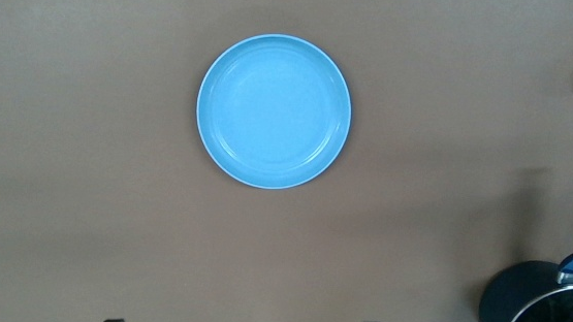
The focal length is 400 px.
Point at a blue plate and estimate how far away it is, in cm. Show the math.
Position in the image: (275, 109)
Edge pixels: (274, 34), (274, 188)
Apparent size = 188 − 34 = 154 px
True size ≈ 19.9 cm
Distance = focal length × true size ÷ apparent size = 400 × 19.9 ÷ 154 = 51.7 cm
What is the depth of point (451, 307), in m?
0.62
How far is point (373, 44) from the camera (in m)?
0.51
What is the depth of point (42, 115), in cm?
53.6
